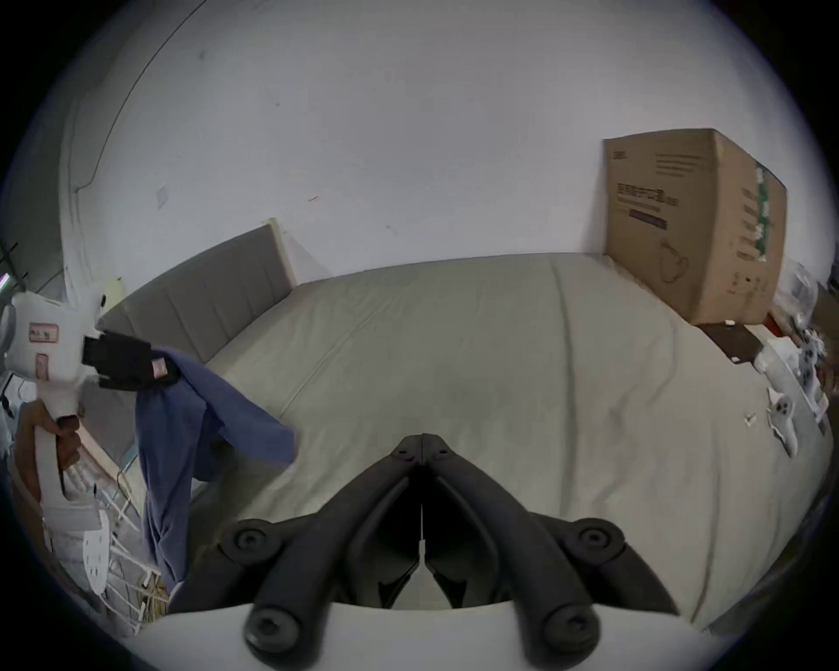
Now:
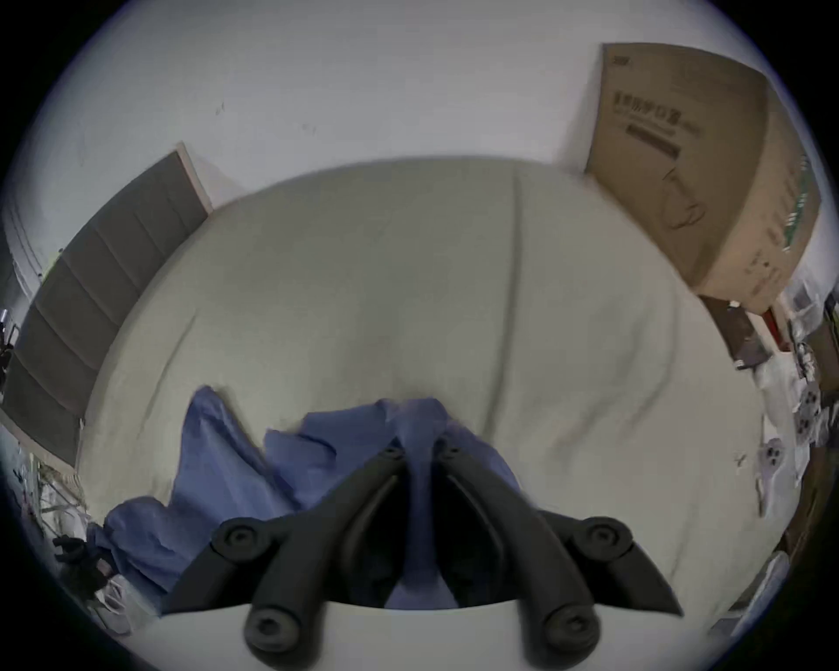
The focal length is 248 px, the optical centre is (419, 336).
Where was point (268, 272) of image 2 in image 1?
[393, 335]
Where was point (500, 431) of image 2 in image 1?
[575, 408]
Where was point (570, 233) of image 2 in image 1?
[596, 303]
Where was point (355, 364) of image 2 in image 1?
[483, 384]
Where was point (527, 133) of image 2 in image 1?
[556, 229]
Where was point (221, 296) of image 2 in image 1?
[351, 348]
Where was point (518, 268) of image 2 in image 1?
[567, 329]
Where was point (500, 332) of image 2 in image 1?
[564, 362]
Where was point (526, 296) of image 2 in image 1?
[575, 343]
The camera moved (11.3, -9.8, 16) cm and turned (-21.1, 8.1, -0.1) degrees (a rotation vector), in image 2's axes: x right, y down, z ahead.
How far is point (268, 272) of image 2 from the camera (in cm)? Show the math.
Match in image 1: (393, 335)
Lens distortion: too large to triangulate
Depth by eye ≈ 35.5 cm
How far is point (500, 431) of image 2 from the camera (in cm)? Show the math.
Match in image 1: (575, 408)
Lens distortion: too large to triangulate
Depth by eye ≈ 19.4 cm
